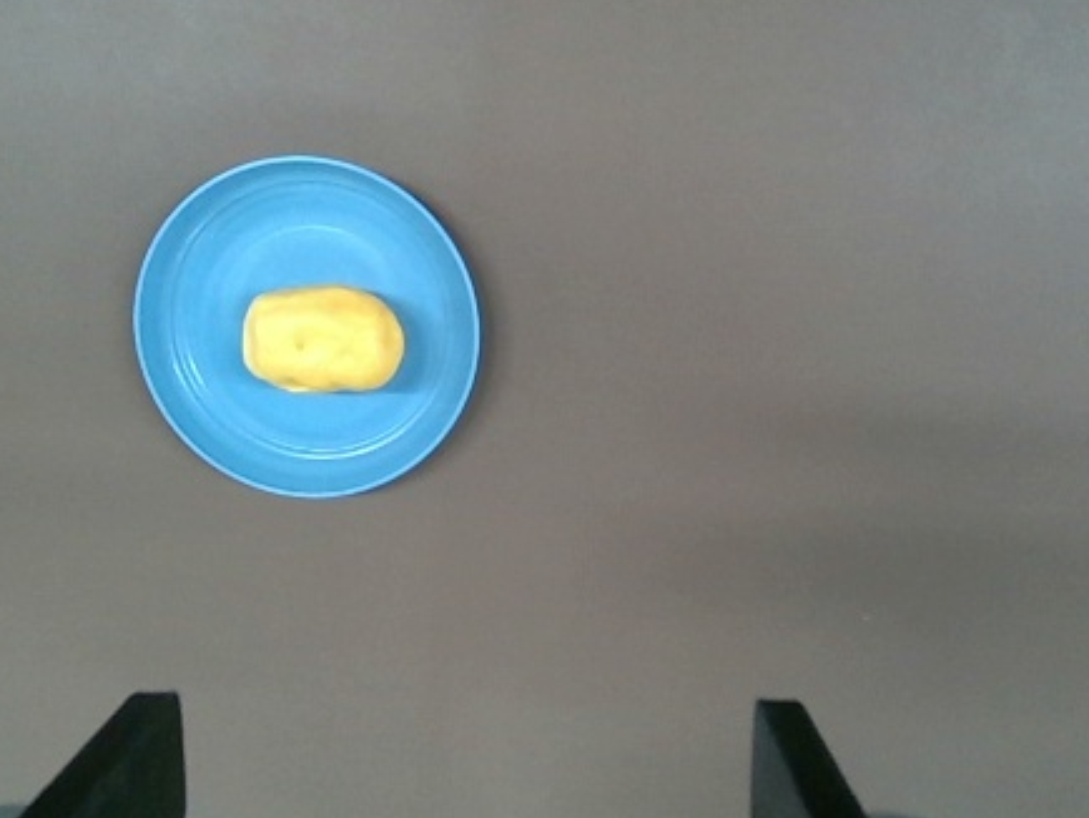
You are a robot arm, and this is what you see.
[request] Compare the plate located at (297, 219) and the potato. Which is longer in real life? Format: JSON
[reply] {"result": "plate"}
[request] Picture the camera frozen in place: which way must the potato move to reach the horizontal centre of the image? Format: JSON
[reply] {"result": "right"}
[request] To place the plate located at (297, 219) at the horizontal centre of the image, should we move it left or right? Format: JSON
[reply] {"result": "right"}
